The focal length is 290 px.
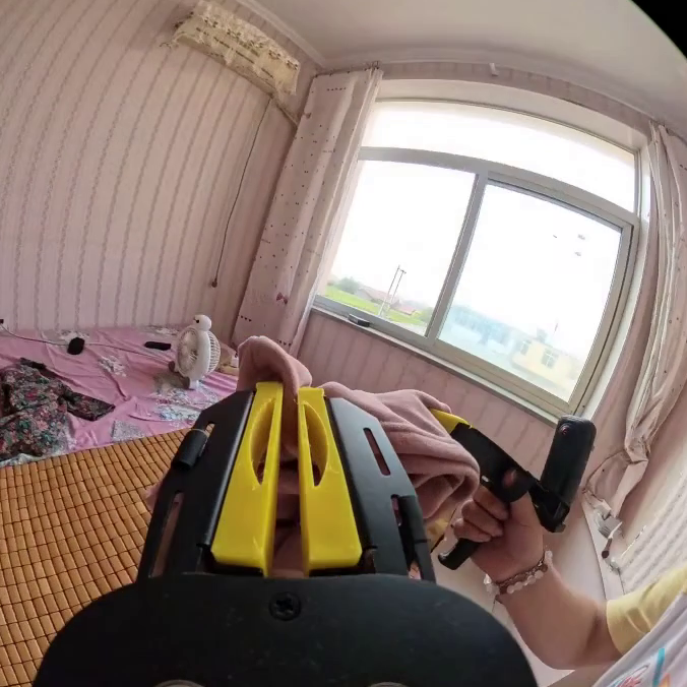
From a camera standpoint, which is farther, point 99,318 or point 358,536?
point 99,318

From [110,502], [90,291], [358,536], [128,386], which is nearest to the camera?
[358,536]

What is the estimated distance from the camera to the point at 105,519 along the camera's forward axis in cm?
42.2

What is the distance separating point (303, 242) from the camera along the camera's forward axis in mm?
2281

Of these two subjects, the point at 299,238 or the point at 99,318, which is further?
the point at 299,238

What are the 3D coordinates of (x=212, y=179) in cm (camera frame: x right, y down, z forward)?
(-94.4, -130.2, 188.1)

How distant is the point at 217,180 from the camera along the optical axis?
6.317 ft

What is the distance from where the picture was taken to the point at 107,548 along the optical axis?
36.2 centimetres

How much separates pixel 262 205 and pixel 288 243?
0.474 meters

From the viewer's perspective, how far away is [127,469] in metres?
0.615

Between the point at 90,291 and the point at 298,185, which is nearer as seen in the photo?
the point at 90,291

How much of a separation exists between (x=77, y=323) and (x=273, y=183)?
78.46 inches

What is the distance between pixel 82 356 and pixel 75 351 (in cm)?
5.8

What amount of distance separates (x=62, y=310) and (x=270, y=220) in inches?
71.40

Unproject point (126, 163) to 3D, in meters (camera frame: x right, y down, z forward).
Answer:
(-1.313, -1.234, 1.305)

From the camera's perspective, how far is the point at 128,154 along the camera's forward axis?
1294 mm

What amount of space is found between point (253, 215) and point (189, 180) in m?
0.672

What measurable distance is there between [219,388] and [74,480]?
33.40 inches

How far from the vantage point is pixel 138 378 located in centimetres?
110.5

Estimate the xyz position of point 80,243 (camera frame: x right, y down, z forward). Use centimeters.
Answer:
(-156.9, -69.5, 123.4)

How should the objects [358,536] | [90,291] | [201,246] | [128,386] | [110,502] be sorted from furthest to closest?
1. [201,246]
2. [90,291]
3. [128,386]
4. [110,502]
5. [358,536]

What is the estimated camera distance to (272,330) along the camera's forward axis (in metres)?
2.267

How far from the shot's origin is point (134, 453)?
68.3 cm
